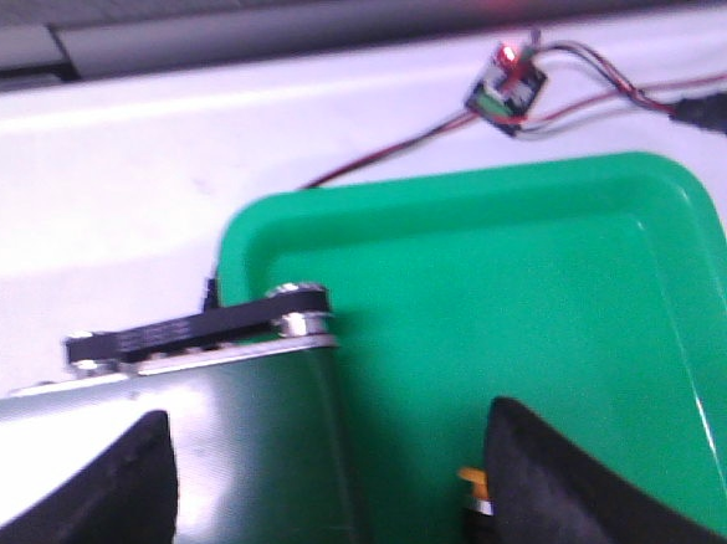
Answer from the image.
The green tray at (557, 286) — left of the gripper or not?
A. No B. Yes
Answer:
A
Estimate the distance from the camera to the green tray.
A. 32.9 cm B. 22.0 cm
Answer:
A
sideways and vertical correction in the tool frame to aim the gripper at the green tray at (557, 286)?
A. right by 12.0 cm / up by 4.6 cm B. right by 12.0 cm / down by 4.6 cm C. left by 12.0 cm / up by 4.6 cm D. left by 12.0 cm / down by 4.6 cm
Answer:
B
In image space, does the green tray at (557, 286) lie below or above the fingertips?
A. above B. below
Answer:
A
